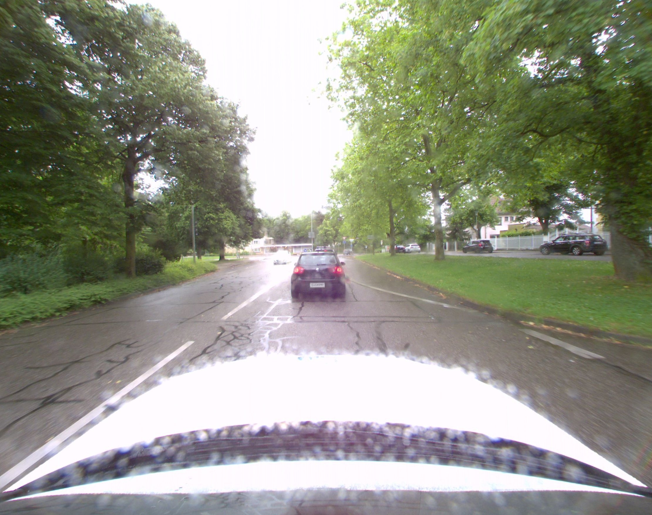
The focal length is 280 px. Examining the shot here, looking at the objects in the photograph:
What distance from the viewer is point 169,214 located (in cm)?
3867

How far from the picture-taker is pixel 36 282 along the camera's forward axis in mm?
7985

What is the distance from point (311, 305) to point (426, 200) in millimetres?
30572

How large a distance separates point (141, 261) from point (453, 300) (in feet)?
46.9

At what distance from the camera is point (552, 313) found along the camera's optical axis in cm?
606

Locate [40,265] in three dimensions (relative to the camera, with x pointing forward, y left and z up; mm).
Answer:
(8141, 8501, -223)

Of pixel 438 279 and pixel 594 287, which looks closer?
pixel 594 287

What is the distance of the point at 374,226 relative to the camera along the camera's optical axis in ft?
129

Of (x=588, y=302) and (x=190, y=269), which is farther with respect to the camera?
(x=190, y=269)

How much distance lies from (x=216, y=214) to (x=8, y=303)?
28.1 meters

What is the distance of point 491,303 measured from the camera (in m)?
7.33

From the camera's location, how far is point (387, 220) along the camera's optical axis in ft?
129

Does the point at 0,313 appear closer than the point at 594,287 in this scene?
Yes

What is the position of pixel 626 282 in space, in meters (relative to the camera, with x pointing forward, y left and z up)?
(7.59, -7.63, -0.61)

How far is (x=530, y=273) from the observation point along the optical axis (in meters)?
10.8

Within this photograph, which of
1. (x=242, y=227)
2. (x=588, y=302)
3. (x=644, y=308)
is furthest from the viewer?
(x=242, y=227)

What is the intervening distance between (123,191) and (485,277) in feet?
60.4

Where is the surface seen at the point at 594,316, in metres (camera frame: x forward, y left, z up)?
(5.59, -5.01, -1.09)

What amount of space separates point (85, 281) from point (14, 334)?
496 cm

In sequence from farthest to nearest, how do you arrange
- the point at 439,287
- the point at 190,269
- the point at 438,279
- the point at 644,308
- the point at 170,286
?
1. the point at 190,269
2. the point at 170,286
3. the point at 438,279
4. the point at 439,287
5. the point at 644,308

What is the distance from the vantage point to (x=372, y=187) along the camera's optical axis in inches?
729

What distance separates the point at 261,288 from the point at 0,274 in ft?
23.6

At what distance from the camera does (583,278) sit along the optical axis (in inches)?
337
